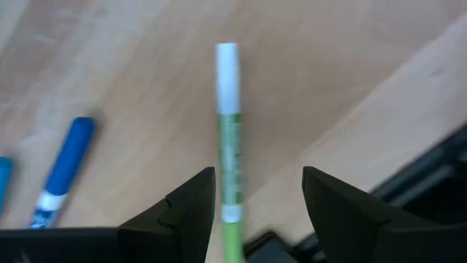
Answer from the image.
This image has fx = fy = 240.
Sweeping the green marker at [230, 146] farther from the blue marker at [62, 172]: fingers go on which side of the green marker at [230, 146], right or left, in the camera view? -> left
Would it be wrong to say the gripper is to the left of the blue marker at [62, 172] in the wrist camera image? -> yes
